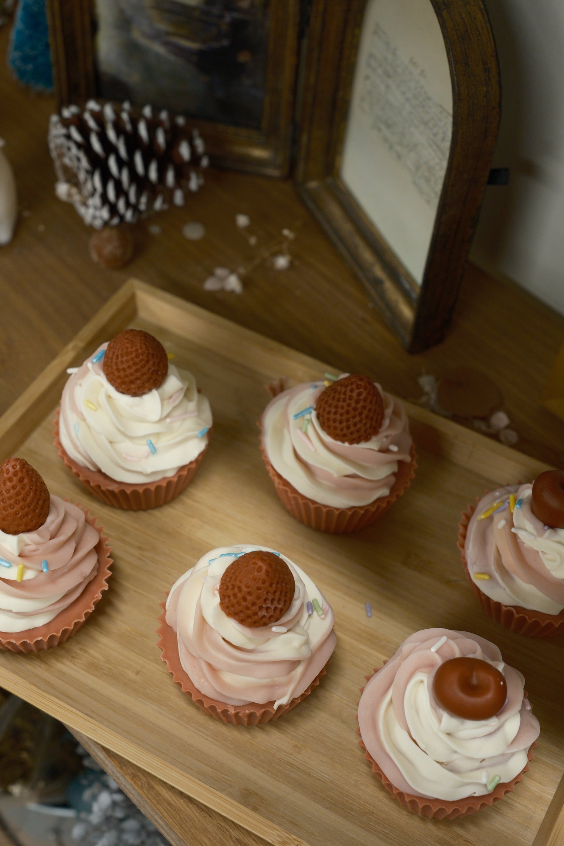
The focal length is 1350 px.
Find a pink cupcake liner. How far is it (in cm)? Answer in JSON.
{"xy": [440, 804], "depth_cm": 51.8}
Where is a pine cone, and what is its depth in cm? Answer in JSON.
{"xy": [123, 161], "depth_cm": 67.9}
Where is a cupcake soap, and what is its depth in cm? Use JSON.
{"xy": [446, 723], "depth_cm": 51.0}
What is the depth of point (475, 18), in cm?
54.8
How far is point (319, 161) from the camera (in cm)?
71.6
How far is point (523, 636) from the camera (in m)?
0.579
